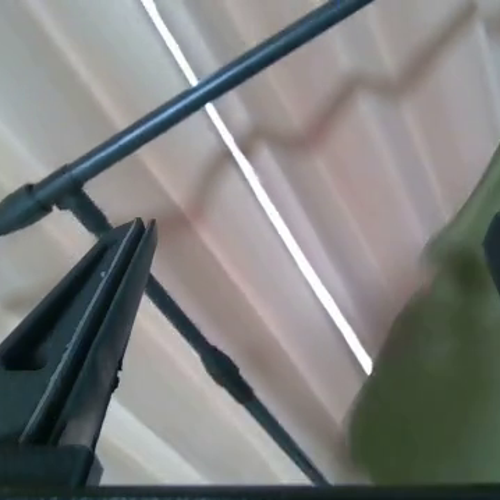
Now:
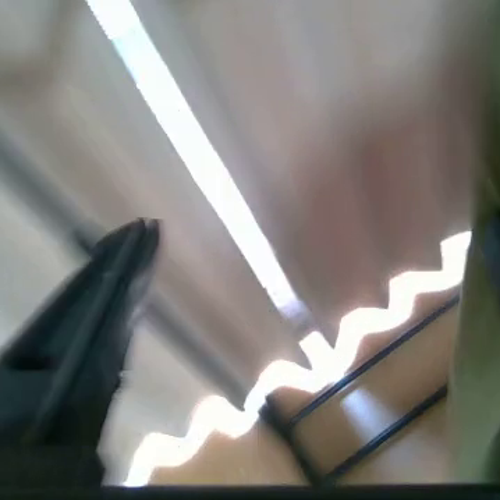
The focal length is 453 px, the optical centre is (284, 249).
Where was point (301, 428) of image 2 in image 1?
out of view
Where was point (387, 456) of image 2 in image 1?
out of view
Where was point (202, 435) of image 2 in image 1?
out of view
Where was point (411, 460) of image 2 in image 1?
out of view
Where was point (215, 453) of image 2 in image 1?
out of view
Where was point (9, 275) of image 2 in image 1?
[149, 377]
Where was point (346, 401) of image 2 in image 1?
out of view
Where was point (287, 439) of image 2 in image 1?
out of view
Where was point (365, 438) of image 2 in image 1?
out of view
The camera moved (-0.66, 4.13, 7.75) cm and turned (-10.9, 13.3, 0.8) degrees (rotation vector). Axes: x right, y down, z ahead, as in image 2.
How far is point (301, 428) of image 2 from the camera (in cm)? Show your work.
Match in image 1: out of view, so can't triangulate
Depth by eye: about 111.6 cm
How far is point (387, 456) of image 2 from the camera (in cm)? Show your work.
Match in image 1: out of view, so can't triangulate
Depth by eye: about 102.9 cm
